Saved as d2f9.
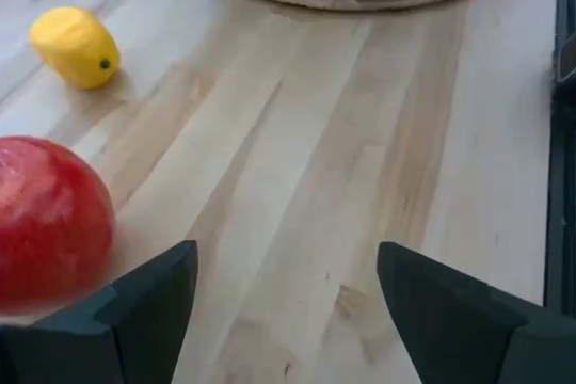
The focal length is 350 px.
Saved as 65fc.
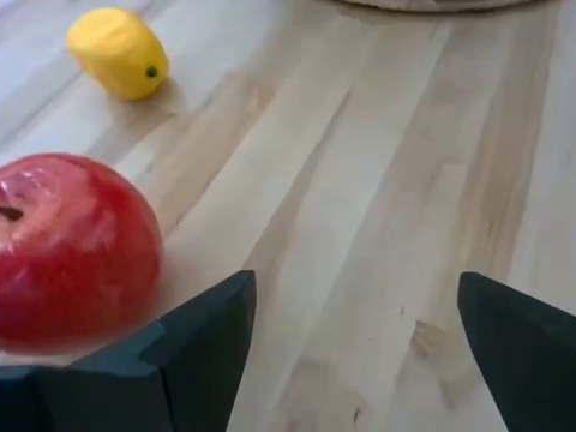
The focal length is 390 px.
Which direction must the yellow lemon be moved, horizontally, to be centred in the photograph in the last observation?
right

